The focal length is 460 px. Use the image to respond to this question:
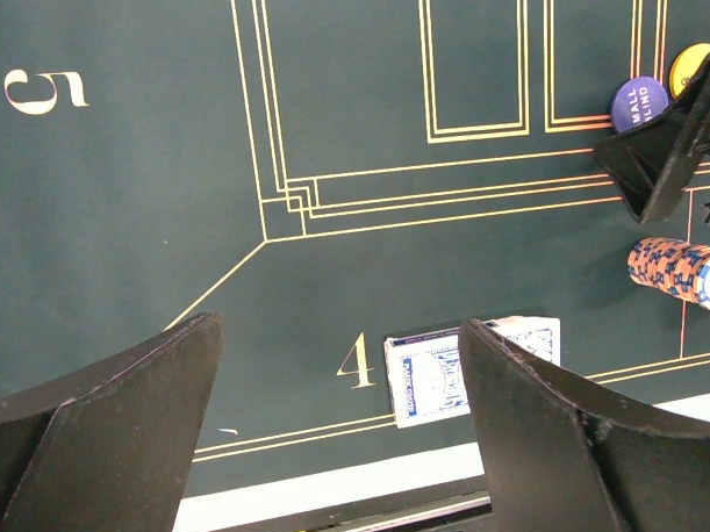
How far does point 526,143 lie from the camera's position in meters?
0.341

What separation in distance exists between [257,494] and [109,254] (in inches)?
8.43

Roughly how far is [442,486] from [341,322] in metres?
0.178

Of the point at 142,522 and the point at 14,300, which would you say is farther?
the point at 14,300

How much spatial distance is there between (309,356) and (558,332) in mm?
194

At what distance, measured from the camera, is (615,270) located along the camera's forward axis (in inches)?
14.76

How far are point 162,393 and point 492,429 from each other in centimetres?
8.1

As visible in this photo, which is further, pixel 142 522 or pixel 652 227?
pixel 652 227

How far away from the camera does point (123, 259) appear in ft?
1.001

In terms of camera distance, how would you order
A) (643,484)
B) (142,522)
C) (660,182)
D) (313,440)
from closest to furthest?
(643,484) < (142,522) < (660,182) < (313,440)

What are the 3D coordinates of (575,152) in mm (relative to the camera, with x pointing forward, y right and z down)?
(349, 169, -87)

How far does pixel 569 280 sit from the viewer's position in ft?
1.211

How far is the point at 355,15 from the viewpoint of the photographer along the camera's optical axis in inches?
11.93

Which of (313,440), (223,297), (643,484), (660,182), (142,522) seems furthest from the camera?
(313,440)

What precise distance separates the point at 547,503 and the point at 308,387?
10.96 inches

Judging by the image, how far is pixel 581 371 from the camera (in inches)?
15.26

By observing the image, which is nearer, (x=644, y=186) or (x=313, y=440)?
(x=644, y=186)

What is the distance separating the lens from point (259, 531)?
36.7 cm

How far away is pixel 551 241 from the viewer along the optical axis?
0.360m

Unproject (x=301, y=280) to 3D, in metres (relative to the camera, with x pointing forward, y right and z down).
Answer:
(0.329, -0.038, 0.011)

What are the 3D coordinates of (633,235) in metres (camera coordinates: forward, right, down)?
(0.372, 0.228, -0.025)

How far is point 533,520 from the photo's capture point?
0.087 meters

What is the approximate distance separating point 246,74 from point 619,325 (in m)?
0.355
